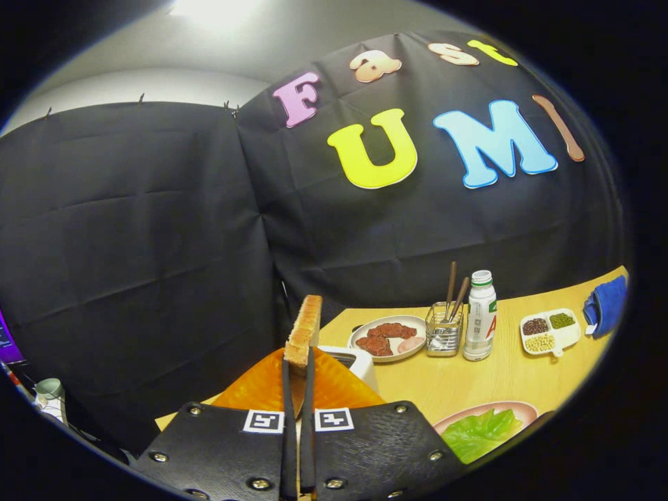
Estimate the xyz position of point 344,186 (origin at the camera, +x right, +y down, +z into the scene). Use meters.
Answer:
(0.048, -0.288, 0.873)

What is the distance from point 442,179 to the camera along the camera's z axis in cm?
67.6

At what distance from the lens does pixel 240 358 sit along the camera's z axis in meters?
0.82

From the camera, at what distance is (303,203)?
986 mm

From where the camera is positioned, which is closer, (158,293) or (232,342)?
(158,293)

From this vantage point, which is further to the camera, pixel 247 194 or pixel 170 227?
pixel 247 194

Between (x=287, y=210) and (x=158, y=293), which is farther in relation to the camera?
(x=287, y=210)

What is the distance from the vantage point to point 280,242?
1.10m

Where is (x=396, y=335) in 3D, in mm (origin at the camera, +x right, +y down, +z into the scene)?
(166, 244, 531)

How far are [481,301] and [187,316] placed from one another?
0.90 meters

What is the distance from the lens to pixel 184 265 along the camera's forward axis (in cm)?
72.7

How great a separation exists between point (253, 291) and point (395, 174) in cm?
81.8

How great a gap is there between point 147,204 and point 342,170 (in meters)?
0.79

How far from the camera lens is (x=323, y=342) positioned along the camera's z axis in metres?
0.61

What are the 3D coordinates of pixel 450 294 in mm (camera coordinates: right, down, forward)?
(275, 112, 474)

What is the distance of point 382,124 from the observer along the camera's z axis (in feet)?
2.42

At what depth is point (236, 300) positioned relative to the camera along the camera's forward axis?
88.6cm

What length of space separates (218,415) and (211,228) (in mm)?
952

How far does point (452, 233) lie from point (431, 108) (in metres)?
0.53

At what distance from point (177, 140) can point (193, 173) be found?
0.23m

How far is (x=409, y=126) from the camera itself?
27.08 inches
